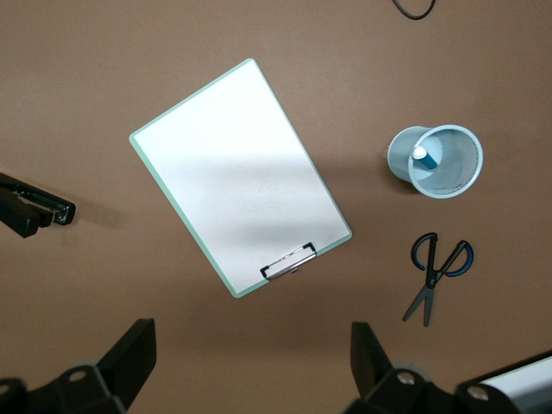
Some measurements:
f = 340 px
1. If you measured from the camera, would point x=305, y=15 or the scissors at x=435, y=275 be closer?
point x=305, y=15
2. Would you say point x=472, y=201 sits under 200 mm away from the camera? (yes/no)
No.
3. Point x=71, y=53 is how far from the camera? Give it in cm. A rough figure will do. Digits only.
48
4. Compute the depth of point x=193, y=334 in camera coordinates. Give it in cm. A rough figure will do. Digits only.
58
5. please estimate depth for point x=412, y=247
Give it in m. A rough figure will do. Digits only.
0.53
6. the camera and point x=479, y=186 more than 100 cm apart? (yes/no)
No.
